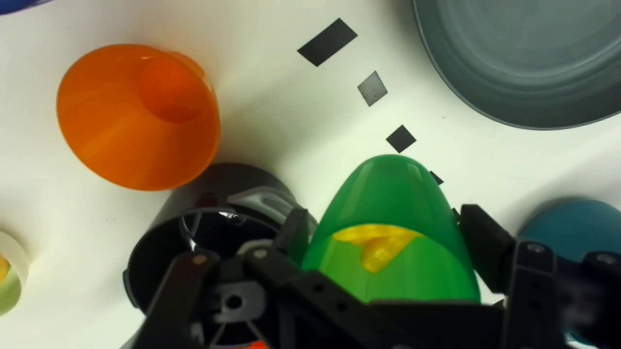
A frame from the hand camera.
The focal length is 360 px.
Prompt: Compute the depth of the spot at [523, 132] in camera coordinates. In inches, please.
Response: Looks like 12.2 inches.

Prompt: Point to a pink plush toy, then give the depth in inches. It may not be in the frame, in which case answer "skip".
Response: skip

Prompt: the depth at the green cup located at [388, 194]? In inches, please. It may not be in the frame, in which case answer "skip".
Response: That's 6.2 inches.

